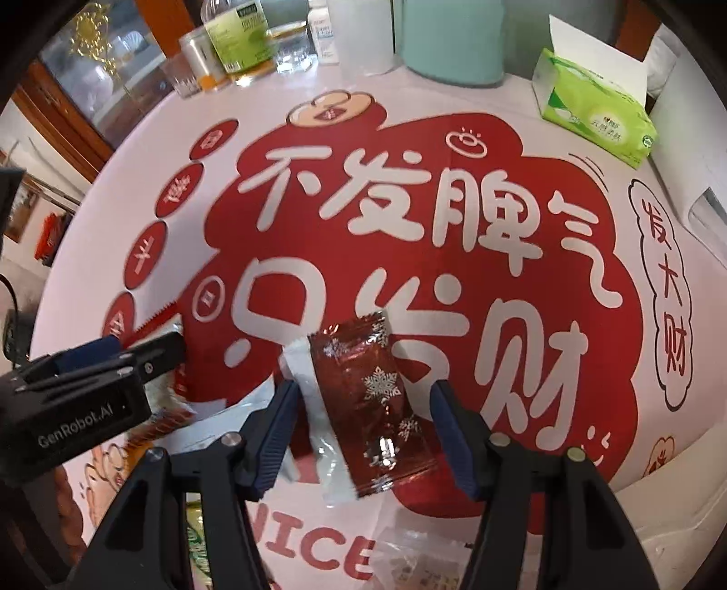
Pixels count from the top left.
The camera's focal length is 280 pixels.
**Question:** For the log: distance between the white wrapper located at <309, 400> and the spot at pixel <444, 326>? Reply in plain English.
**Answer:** The distance is about 7.4 centimetres.

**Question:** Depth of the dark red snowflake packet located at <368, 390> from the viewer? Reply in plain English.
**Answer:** The dark red snowflake packet located at <368, 390> sits about 11.9 centimetres away.

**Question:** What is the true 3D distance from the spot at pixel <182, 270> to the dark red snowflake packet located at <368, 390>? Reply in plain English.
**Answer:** I get 14.8 centimetres.

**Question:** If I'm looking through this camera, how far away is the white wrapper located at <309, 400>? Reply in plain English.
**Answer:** It's about 12.1 centimetres away.

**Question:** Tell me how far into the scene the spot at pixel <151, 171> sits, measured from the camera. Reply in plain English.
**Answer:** Close to 20.8 centimetres.

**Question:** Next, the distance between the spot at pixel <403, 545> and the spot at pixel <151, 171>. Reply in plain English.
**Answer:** I'd say 38.6 centimetres.

